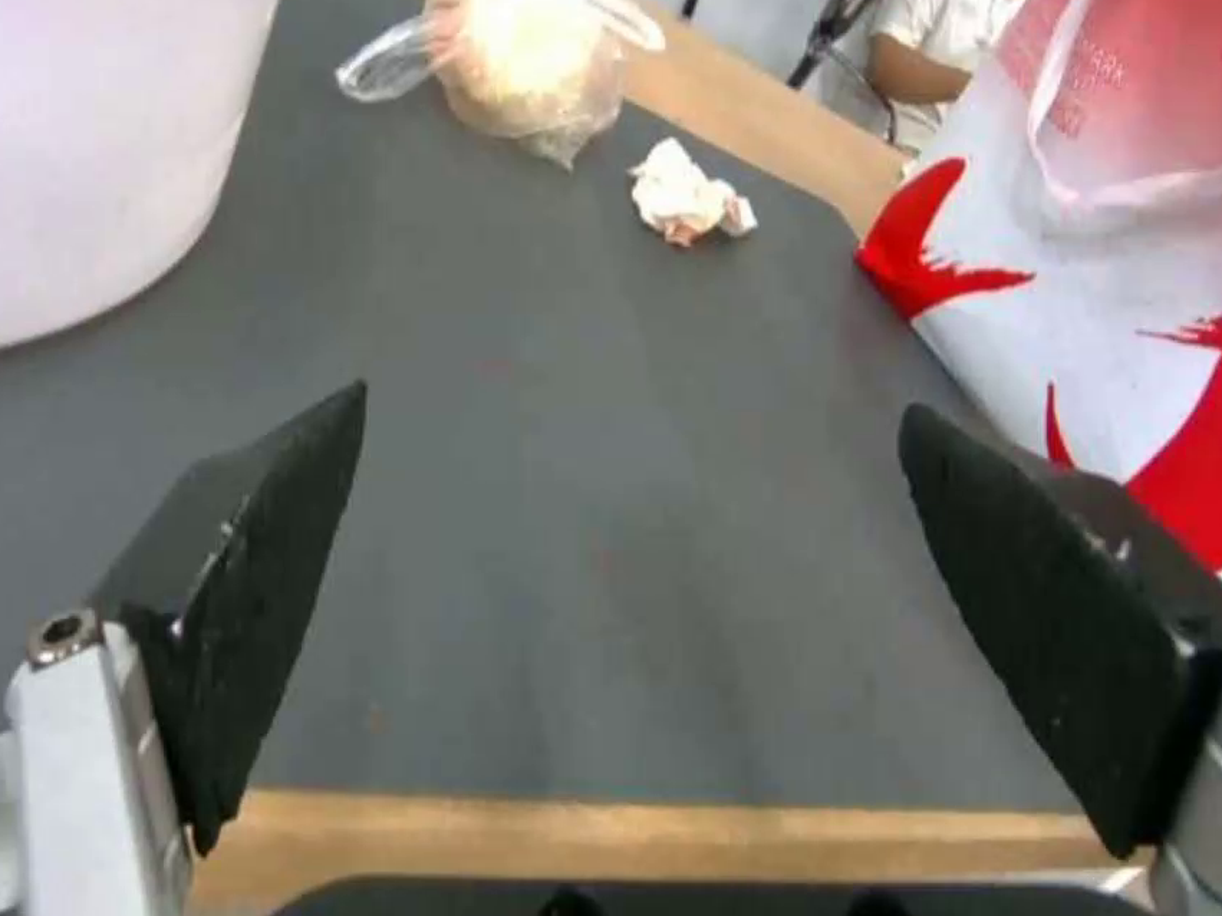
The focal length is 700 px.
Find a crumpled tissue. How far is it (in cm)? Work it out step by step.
Location: (687, 193)
Edges: (662, 235), (710, 178)
Span in pixels = sqrt((710 - 662)^2 + (235 - 178)^2) = 75 px
Real span: about 4.4 cm
Distance from the camera = focal length * real span / span in pixels = 700 * 4.4 / 75 = 41.1 cm
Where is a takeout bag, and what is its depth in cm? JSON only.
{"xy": [1122, 266], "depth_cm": 34.9}
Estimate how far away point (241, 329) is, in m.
0.217
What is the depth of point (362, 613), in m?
0.183
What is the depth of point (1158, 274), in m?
0.336
